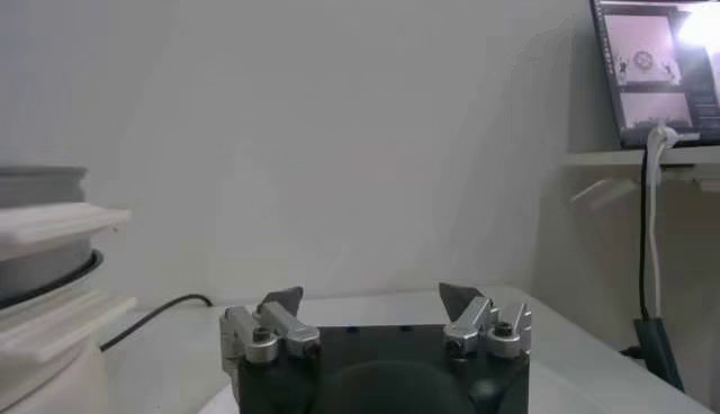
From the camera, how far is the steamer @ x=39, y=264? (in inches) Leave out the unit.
8.7
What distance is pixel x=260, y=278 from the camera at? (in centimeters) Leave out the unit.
60.0
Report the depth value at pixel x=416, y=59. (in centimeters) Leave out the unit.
60.1
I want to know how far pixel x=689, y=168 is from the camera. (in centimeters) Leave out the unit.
51.0
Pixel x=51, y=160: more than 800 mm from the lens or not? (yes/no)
No.
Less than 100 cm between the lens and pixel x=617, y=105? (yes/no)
Yes.
